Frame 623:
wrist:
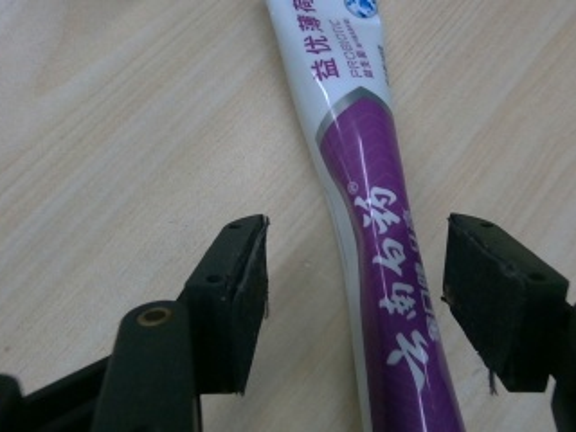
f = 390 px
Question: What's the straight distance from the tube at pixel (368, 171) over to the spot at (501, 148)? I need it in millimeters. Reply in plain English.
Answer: The tube at pixel (368, 171) and the spot at (501, 148) are 68 millimeters apart.

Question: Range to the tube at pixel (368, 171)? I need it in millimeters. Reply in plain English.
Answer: From the viewpoint of this photo, the tube at pixel (368, 171) is 109 millimeters away.

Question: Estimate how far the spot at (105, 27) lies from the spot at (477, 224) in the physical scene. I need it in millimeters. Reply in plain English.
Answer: The real-world distance between the spot at (477, 224) and the spot at (105, 27) is approximately 149 millimeters.

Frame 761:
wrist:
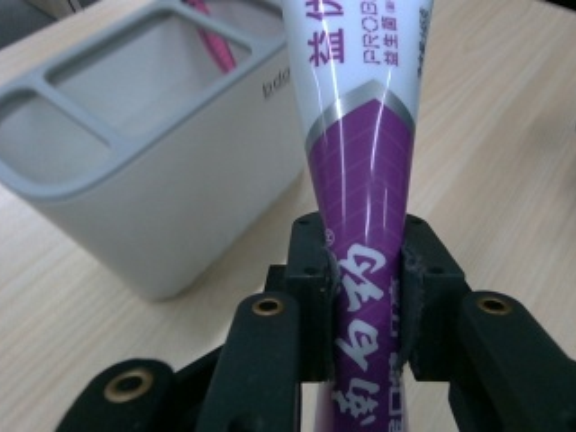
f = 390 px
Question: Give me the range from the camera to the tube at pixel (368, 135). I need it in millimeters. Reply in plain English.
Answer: Along the camera's viewing axis, the tube at pixel (368, 135) is 79 millimeters out.

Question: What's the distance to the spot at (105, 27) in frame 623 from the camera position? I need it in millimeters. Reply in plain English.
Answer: The range from the camera to the spot at (105, 27) in frame 623 is 152 millimeters.

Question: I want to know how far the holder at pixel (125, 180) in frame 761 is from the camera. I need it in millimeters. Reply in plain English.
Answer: From the look of it, the holder at pixel (125, 180) in frame 761 is 153 millimeters from the camera.

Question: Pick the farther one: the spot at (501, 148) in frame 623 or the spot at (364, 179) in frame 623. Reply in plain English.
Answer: Between the spot at (501, 148) in frame 623 and the spot at (364, 179) in frame 623, the one lying at greater depth is the spot at (501, 148) in frame 623.

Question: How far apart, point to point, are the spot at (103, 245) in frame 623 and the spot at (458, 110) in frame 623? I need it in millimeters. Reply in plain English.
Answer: distance from the spot at (103, 245) in frame 623 to the spot at (458, 110) in frame 623 is roughly 138 millimeters

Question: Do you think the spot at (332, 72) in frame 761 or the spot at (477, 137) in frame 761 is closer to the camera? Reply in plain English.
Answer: Of the spot at (477, 137) in frame 761 and the spot at (332, 72) in frame 761, the one nearer the lens is the spot at (332, 72) in frame 761.

